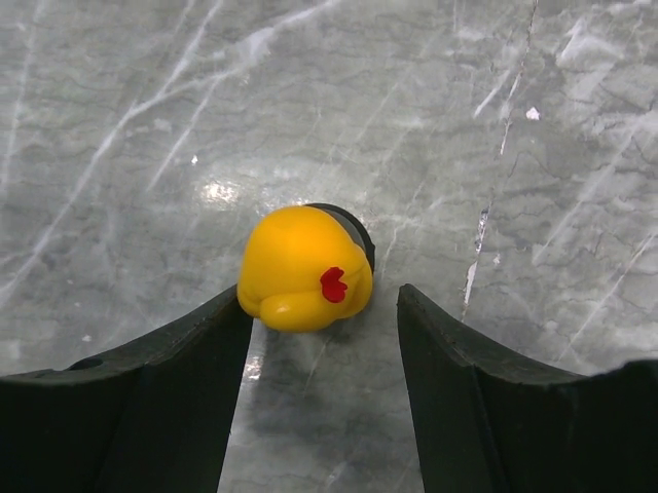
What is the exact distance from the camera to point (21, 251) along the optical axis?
0.592 ft

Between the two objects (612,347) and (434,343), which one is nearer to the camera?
(434,343)

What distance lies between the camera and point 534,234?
0.517 feet

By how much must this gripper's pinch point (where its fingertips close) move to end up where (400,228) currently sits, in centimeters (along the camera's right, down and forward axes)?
(3.1, -2.5, 1.4)

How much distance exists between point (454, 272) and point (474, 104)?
70 millimetres

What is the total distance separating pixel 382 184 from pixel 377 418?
0.305 ft

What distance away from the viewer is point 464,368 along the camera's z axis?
0.244ft

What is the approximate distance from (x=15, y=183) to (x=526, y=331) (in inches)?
9.11

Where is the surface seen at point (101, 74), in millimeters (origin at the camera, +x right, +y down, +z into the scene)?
(-109, -79, 186)

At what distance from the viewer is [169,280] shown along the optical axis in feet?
0.563

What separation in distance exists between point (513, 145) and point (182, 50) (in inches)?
5.94

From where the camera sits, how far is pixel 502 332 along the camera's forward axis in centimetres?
15.5

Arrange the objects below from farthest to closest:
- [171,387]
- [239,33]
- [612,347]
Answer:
[239,33] > [612,347] > [171,387]

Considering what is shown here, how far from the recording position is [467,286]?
15.8cm

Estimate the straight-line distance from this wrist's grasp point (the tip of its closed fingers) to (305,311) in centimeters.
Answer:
4.3

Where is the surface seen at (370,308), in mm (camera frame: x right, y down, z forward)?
(13, 26, 161)

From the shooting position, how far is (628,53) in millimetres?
161

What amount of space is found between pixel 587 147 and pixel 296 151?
0.117 meters

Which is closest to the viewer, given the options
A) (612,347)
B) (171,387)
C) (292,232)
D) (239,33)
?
(171,387)

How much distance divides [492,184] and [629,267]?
0.060m

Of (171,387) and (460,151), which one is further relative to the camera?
(460,151)

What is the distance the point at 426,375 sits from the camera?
9.9 centimetres

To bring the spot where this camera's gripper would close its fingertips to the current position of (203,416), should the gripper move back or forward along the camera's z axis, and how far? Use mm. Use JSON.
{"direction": "back", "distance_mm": 51}

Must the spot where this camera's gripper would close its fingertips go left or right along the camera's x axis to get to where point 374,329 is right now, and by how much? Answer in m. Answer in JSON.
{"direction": "right", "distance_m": 0.020}

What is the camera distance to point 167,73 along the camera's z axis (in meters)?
0.182

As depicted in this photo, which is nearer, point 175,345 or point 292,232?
point 175,345

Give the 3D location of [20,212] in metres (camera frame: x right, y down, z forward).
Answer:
(-0.145, -0.015, 0.183)
